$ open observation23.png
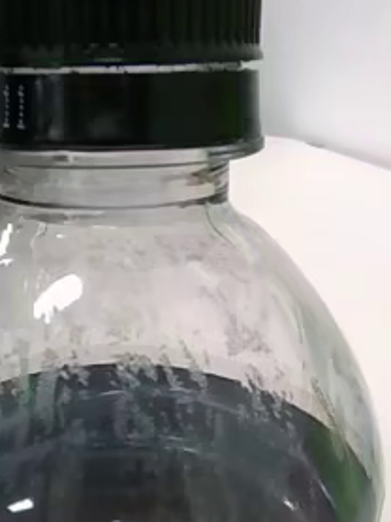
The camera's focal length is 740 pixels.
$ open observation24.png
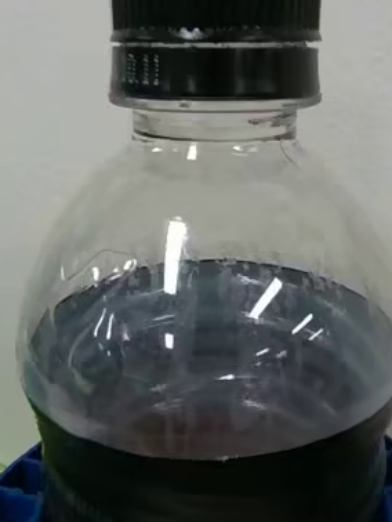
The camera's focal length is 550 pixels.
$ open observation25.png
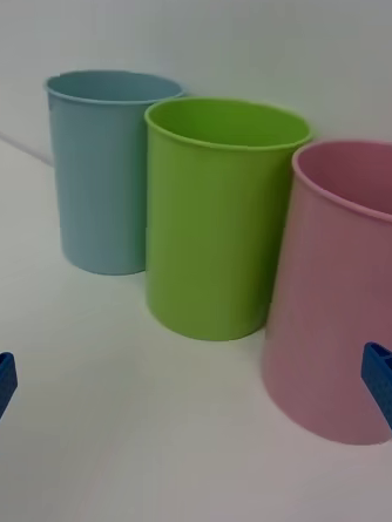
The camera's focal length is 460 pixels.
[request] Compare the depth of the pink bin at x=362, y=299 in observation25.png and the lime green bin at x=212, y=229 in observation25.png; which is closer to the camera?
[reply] The pink bin
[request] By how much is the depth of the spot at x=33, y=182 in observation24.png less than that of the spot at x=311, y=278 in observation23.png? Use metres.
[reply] 0.313m
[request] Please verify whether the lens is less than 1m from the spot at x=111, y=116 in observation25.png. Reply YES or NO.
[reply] YES
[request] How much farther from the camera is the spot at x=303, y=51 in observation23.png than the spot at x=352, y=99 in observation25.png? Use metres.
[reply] 0.455m
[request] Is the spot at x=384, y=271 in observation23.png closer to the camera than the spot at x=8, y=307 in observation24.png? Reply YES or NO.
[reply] NO
